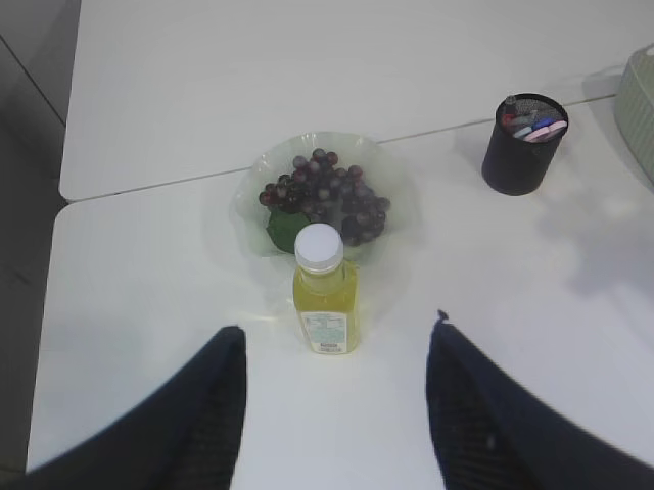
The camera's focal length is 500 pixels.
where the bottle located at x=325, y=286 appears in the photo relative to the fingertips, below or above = above
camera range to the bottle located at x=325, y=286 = 441mm
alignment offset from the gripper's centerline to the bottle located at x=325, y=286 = 6mm to the left, 134mm down
